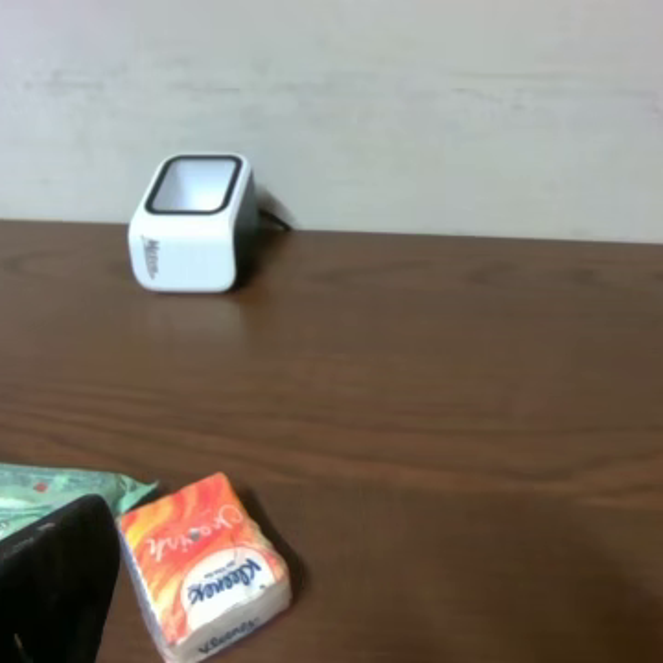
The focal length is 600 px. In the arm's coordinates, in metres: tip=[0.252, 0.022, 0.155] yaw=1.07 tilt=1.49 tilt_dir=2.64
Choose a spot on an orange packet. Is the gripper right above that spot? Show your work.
Orange packet: at (209, 573)
Spot straight below the gripper: below the picture
Error right in the picture ~ -0.082 m
Error up in the picture ~ 0.093 m
Picture right, in the arm's axes = (cos(yaw), sin(yaw)) = (cos(1.07), sin(1.07)) = (0.480, 0.877)
Picture up, in the arm's axes = (-sin(yaw), cos(yaw)) = (-0.877, 0.480)
Move = error right * picture right + error up * picture up = -0.082 * (0.480, 0.877) + 0.093 * (-0.877, 0.480) = (-0.121, -0.027) m
Target = tip + move = (0.252, 0.022) + (-0.121, -0.027) = (0.131, -0.005) m
Distance to move = sqrt((-0.121)**2 + (-0.027)**2) = 0.124 m
Lined up (within 0.02 m)? 0.124 >= 0.02, so no
